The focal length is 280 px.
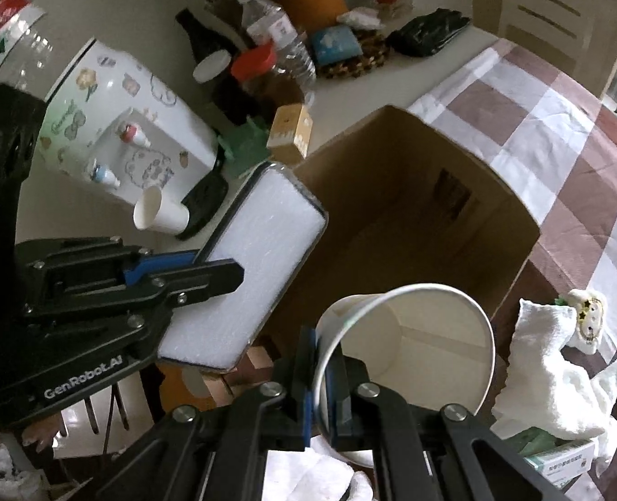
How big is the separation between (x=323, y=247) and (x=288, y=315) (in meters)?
0.088

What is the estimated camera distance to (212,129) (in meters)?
0.452

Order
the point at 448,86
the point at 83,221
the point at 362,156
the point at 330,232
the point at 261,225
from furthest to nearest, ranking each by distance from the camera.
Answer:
the point at 83,221 > the point at 448,86 > the point at 330,232 > the point at 362,156 > the point at 261,225

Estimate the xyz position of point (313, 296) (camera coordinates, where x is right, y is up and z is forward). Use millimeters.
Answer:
(6, -52, 313)

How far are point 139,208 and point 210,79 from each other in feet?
0.764

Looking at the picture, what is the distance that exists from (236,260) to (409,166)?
16.1 cm

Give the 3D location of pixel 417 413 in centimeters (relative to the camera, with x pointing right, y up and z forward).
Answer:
(3.3, -4.9, 7.0)

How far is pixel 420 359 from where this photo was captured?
0.138 metres

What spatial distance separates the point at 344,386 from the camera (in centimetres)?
8.0

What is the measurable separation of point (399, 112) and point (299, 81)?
29.0 cm

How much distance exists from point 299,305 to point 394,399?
9.63 inches

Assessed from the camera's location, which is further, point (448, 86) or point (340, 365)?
point (448, 86)

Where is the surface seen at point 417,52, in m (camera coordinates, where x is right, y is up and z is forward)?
(0.186, 0.349, 0.369)

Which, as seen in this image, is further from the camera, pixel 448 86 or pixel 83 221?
pixel 83 221

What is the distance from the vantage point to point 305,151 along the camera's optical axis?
1.269 ft

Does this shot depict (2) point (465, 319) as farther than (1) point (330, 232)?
No

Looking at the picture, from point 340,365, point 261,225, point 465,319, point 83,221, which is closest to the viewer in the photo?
point 340,365

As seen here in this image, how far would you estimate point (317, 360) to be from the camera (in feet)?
0.302

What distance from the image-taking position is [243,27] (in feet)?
1.059

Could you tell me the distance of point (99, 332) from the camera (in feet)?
0.287

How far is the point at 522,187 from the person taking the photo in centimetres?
26.8

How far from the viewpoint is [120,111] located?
0.264 meters

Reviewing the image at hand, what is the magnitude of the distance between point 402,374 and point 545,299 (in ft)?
0.757
